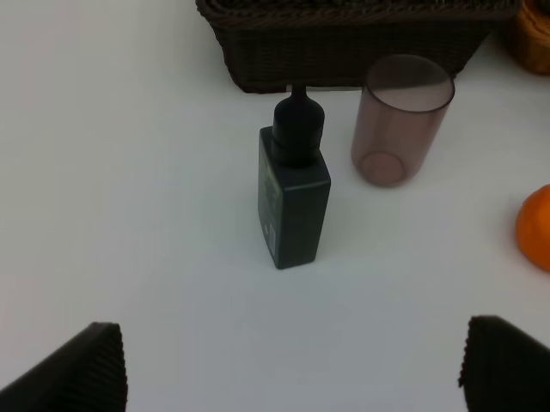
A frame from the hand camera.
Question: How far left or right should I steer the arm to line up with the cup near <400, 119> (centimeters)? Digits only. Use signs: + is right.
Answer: 8.8

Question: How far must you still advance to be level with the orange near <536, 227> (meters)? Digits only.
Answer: 0.260

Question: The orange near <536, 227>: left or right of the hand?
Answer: right

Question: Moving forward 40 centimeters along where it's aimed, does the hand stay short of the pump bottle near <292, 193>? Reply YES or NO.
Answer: NO

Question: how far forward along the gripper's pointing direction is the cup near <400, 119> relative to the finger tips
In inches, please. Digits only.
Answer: 11.1

